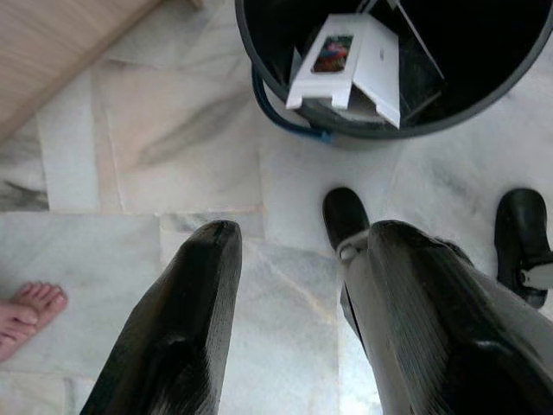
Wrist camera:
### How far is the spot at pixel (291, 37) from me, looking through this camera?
54.4 cm

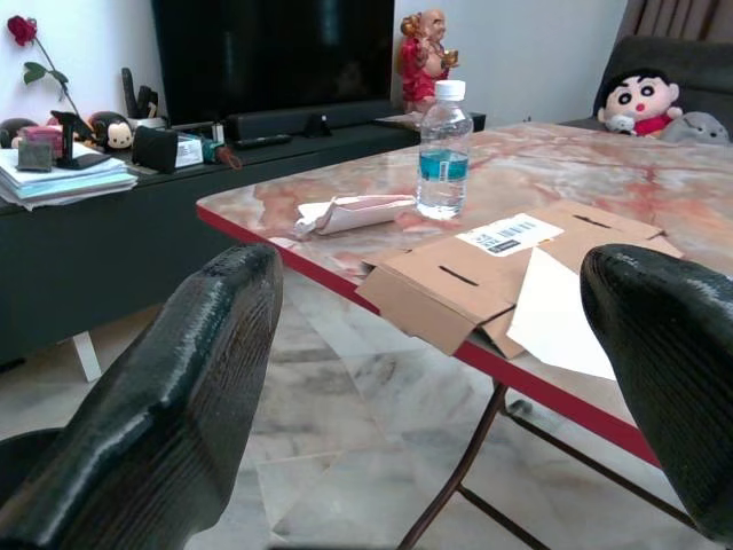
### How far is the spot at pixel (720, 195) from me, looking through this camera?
61.8 cm

